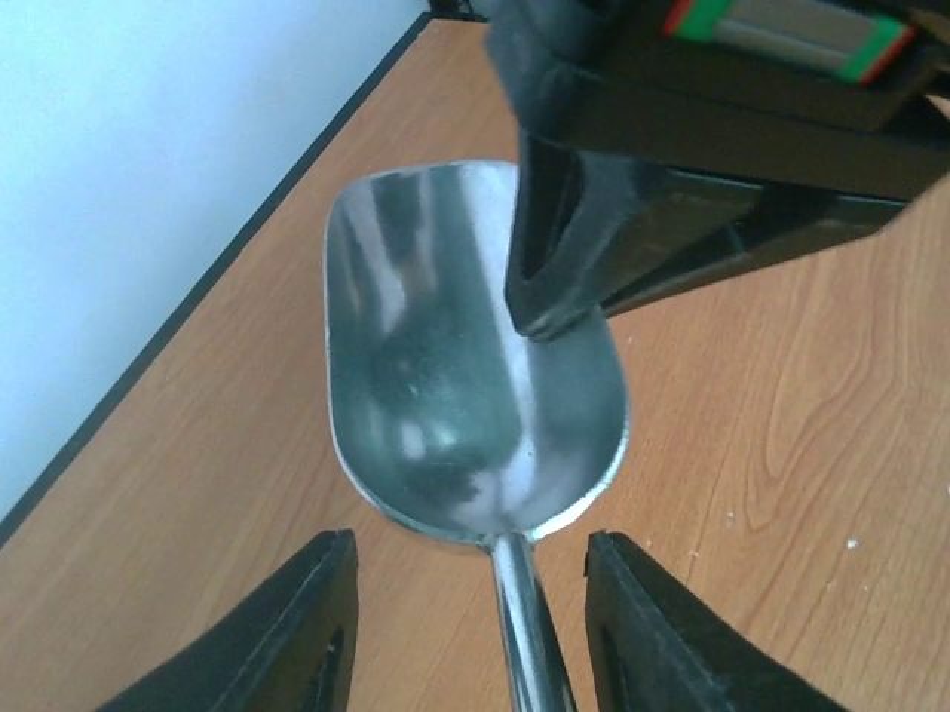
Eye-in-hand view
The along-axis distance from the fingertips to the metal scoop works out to 0.046 m.
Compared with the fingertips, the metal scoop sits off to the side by 0.002 m to the right.
